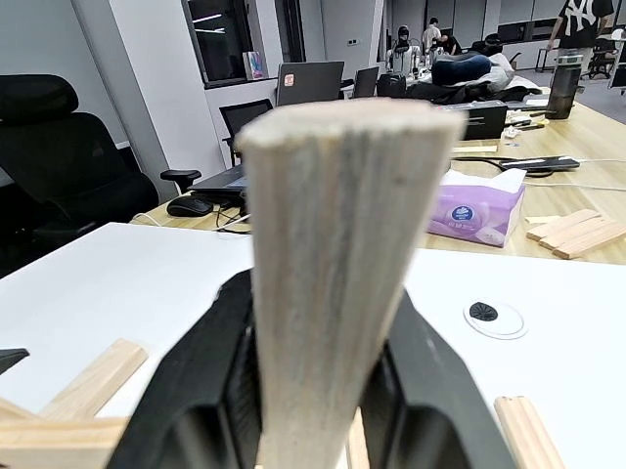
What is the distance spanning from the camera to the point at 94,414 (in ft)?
0.80

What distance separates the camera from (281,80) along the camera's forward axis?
573 mm

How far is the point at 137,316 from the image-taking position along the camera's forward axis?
13.42 inches

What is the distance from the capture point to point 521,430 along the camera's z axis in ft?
0.65

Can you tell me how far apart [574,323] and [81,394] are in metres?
0.46

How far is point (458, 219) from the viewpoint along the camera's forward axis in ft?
1.44

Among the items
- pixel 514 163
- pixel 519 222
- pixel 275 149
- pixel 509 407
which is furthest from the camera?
pixel 514 163

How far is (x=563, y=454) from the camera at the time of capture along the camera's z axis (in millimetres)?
197

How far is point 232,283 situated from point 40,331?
38.9cm

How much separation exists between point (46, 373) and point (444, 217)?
0.52 m

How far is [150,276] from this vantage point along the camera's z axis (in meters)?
0.41

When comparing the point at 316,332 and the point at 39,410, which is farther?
the point at 39,410

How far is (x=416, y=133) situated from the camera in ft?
0.14

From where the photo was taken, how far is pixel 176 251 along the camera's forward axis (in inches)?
18.04

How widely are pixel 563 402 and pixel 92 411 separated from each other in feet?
1.24

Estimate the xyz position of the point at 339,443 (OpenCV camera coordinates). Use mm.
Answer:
(7, 50, 77)

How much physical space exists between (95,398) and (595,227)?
646 millimetres

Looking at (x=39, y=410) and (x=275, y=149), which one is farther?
(x=39, y=410)

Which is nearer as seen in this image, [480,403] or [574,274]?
[480,403]

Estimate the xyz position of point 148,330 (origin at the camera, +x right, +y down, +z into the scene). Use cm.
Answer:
(-17.7, 8.5, 32.0)

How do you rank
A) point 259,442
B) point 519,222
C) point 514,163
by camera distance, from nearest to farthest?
point 259,442 → point 519,222 → point 514,163

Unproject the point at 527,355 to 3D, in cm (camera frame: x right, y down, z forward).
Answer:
(19.0, 9.2, 26.2)

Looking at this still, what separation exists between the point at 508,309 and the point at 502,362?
7.2 cm
